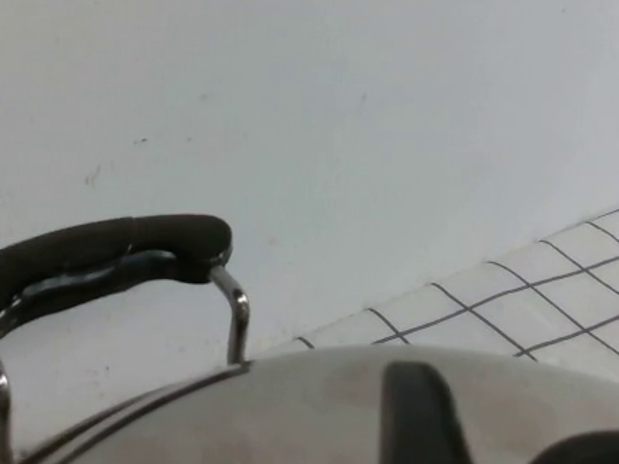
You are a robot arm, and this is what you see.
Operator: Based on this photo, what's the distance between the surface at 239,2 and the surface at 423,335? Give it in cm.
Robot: 21.1
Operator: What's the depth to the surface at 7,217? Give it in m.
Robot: 0.322
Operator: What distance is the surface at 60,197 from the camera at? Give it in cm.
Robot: 33.3
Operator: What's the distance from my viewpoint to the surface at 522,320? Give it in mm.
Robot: 484
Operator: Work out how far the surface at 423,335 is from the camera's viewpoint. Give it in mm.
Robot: 466
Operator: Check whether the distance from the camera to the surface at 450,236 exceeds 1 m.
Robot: no
